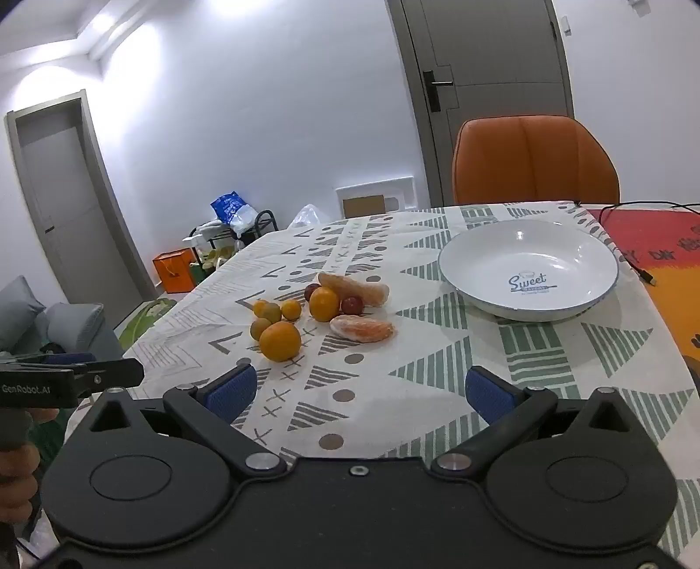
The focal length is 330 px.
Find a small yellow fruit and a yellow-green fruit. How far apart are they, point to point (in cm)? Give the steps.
Small yellow fruit: pixel (280, 342), depth ≈ 31.3 cm
Yellow-green fruit: pixel (271, 310), depth ≈ 38.1 cm
Difference across the image ≈ 3.9 cm
Depth difference = 38.1 - 31.3 = 6.8 cm
Total distance = sqrt(difference across the image^2 + depth difference^2) = sqrt(3.9^2 + 6.8^2) = 7.8 cm
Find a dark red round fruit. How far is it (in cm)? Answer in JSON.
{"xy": [353, 305], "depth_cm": 35.8}
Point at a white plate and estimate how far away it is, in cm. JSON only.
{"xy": [521, 269], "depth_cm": 35.8}
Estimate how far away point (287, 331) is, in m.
0.317
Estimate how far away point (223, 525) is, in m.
0.038
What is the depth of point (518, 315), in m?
0.261
